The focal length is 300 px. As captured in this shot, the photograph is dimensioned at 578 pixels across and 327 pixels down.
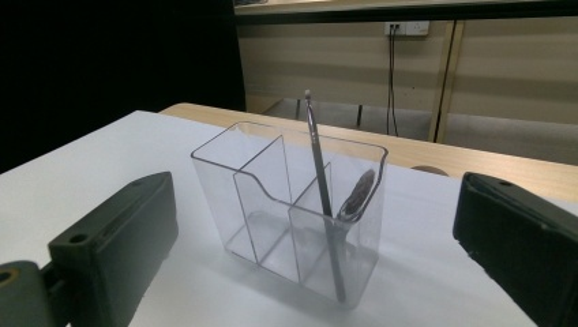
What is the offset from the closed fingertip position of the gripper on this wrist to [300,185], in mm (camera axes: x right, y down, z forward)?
(2, 11, 138)

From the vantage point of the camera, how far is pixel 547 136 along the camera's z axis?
1524 millimetres

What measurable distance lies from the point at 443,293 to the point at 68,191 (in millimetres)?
428

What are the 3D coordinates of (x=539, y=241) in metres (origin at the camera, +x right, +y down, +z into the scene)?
(0.053, 0.017, 0.062)

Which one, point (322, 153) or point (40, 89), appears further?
point (40, 89)

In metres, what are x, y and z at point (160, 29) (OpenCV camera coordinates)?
(-0.435, -0.459, 1.002)

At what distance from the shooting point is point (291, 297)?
221mm

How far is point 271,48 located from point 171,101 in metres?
0.706

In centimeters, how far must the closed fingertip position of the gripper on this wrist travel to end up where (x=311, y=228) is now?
7.3

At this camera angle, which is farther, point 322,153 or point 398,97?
point 398,97

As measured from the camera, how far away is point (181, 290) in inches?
9.29

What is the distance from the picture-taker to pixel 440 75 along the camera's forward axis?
1267 mm

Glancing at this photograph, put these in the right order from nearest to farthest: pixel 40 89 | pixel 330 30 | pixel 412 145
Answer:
pixel 412 145 → pixel 40 89 → pixel 330 30

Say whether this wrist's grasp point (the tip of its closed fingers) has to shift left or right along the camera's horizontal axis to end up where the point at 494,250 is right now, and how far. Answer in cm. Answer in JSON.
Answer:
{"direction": "right", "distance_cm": 4.3}

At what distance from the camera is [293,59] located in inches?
61.05

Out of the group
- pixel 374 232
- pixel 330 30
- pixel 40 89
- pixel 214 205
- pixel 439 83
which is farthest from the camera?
pixel 330 30

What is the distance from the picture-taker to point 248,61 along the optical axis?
1.686 metres

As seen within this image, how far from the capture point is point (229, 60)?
129.3 centimetres

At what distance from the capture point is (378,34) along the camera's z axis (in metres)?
1.288

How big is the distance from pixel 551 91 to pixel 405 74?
1.747ft

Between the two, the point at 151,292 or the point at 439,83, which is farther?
the point at 439,83

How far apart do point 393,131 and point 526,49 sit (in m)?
0.767

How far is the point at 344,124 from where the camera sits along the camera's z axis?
1.948 m

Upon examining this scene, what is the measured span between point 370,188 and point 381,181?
1.6 centimetres

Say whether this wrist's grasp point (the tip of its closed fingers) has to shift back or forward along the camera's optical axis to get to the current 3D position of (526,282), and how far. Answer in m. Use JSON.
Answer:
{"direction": "back", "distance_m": 0.045}

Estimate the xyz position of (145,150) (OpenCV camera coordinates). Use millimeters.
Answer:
(-214, -20, 442)

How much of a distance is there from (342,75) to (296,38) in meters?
0.297
